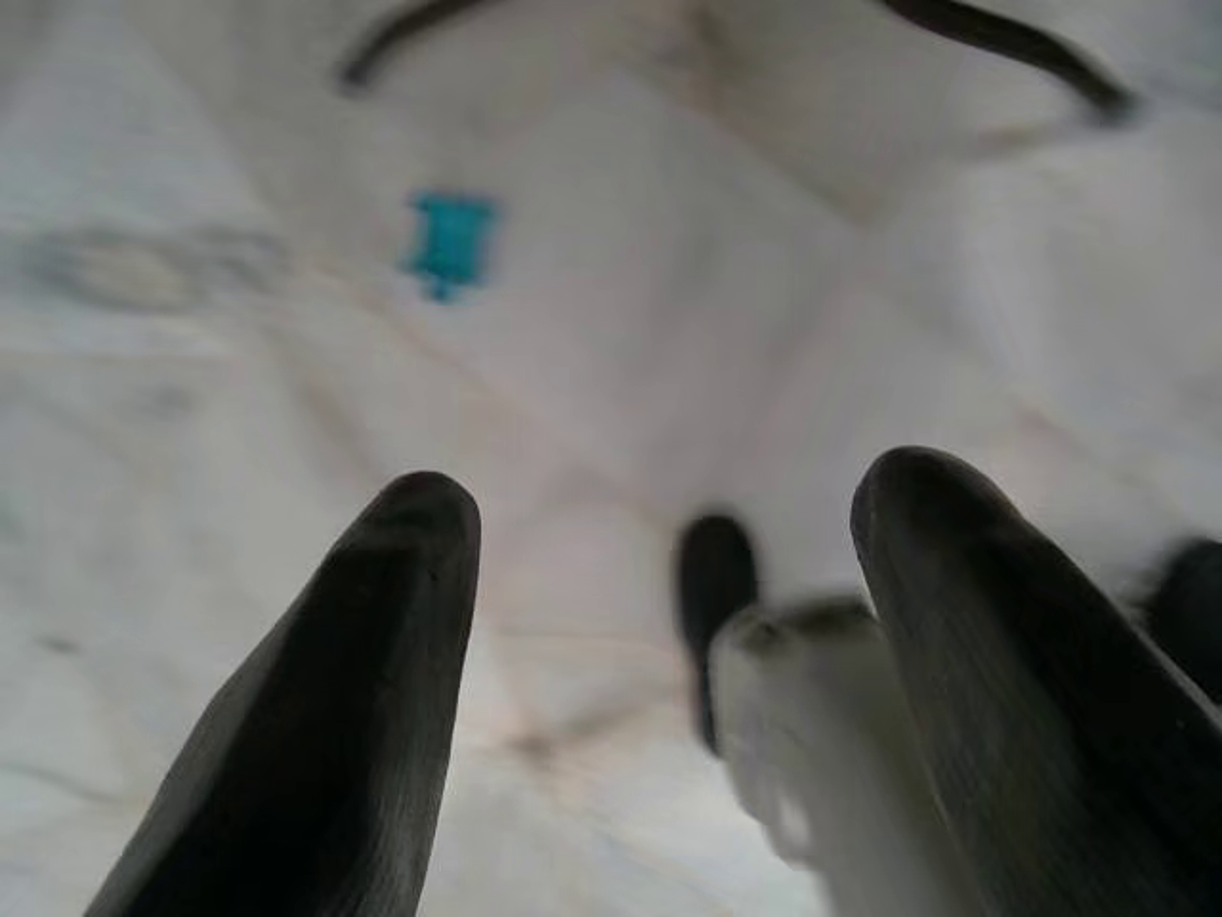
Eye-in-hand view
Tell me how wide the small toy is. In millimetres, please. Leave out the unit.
65
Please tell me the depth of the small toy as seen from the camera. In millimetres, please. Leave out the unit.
631
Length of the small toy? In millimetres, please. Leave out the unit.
92
